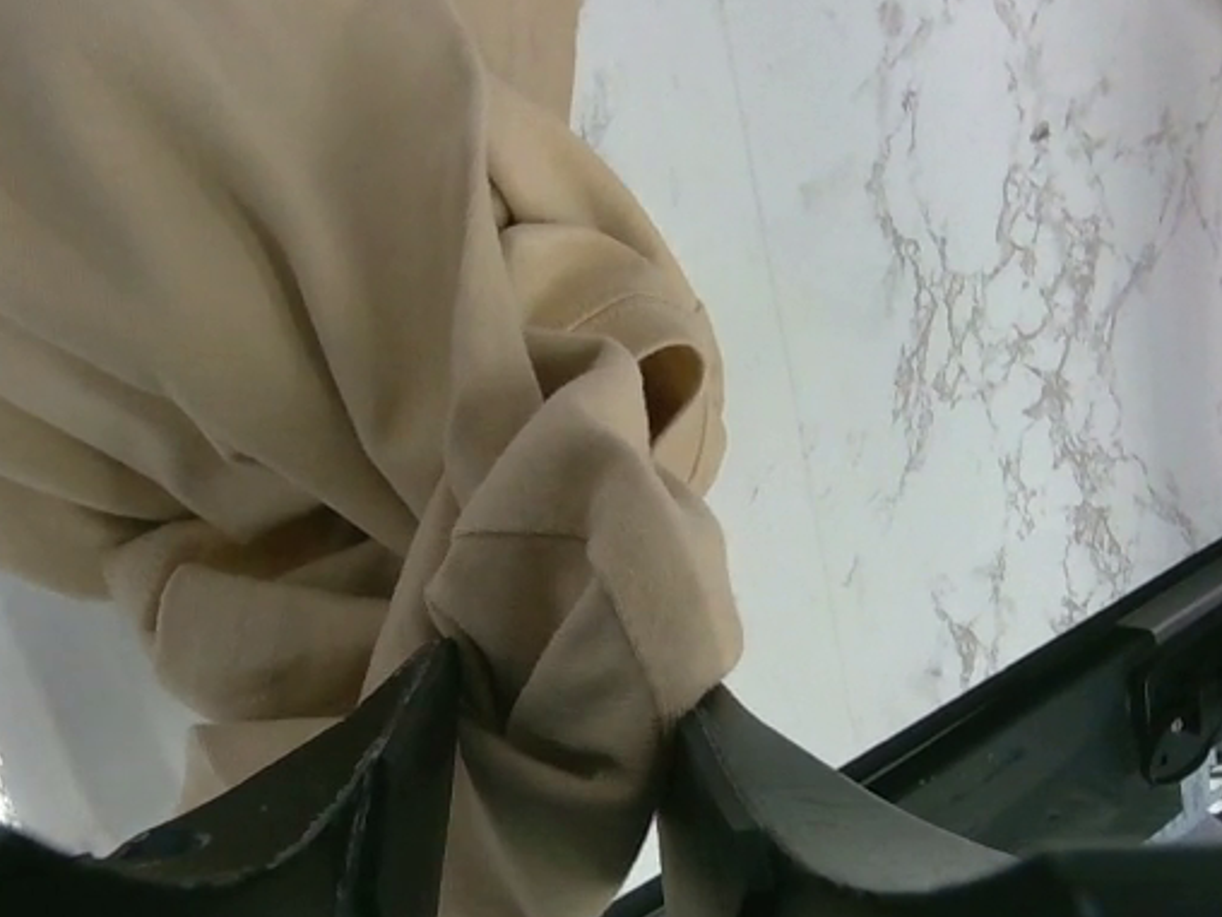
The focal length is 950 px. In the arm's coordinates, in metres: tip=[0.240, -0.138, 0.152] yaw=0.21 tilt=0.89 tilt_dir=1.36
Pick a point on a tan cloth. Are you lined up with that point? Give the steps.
Tan cloth: pixel (174, 263)
Where the gripper would land, going straight down: (549, 656)
Error right in the picture ~ -0.048 m
Error up in the picture ~ 0.067 m
Picture right, in the arm's axes = (cos(yaw), sin(yaw)) = (cos(0.21), sin(0.21)) = (0.978, 0.208)
Picture up, in the arm's axes = (-sin(yaw), cos(yaw)) = (-0.208, 0.978)
Move = error right * picture right + error up * picture up = -0.048 * (0.978, 0.208) + 0.067 * (-0.208, 0.978) = (-0.061, 0.056) m
New position = tip + move = (0.240, -0.138) + (-0.061, 0.056) = (0.179, -0.082) m
Length of the move = sqrt((-0.061)**2 + 0.056**2) = 0.083 m
Lined up (within 0.02 m)? 0.083 >= 0.02, so no
